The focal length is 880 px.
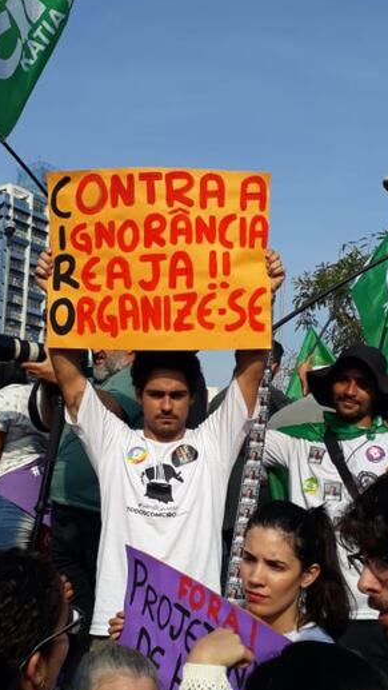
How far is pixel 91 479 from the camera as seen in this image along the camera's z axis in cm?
453

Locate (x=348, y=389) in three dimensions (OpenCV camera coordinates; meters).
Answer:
(0.77, 0.22, 4.43)

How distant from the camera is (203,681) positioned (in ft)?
6.22

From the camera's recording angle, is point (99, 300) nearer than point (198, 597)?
No

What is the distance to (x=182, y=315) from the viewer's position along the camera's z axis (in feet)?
12.7

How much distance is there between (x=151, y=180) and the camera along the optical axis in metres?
3.95

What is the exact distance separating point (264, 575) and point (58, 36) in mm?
3350

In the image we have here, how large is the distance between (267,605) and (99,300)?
4.97 ft

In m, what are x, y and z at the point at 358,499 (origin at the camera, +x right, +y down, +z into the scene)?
(0.42, 0.40, 2.27)

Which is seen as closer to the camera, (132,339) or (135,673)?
(135,673)

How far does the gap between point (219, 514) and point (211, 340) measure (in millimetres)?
737

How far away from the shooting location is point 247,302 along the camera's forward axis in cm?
383

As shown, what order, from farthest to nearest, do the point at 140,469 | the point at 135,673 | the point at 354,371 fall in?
the point at 354,371, the point at 140,469, the point at 135,673

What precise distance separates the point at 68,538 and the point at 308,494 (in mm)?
1234

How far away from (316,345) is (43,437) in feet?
16.4

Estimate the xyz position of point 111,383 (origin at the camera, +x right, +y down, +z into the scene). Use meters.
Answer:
(-0.45, 0.21, 4.80)

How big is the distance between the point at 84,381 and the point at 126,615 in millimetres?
1143

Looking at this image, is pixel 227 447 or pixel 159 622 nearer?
pixel 159 622

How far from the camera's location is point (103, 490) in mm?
3611

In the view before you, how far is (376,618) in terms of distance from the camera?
12.1 feet

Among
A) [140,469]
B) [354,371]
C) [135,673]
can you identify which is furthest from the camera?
[354,371]

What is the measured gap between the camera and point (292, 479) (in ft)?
14.0

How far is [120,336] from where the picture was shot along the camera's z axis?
3.85 metres
